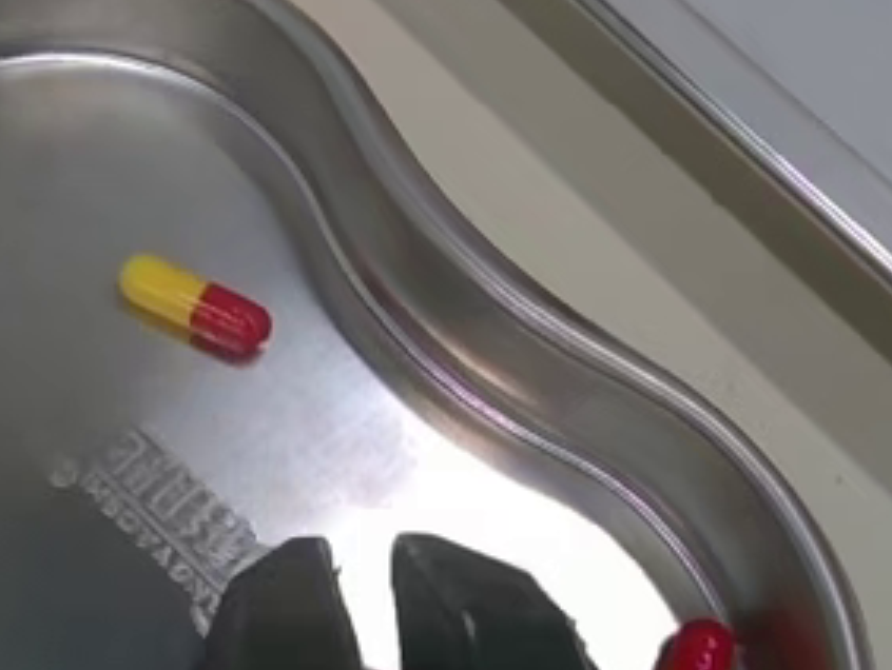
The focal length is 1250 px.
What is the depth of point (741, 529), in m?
0.159
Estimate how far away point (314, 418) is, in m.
0.174
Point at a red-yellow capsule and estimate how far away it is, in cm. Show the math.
Pixel: (169, 292)
Opposite edges: (121, 270), (263, 340)
Apparent span = sqrt((263 - 121)^2 + (340 - 270)^2) = 158 px
Physical span ≈ 2.3 cm
Distance from the camera = focal length * physical span / apparent span = 1250 * 2.3 / 158 = 18.2 cm
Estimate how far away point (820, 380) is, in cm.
17.9
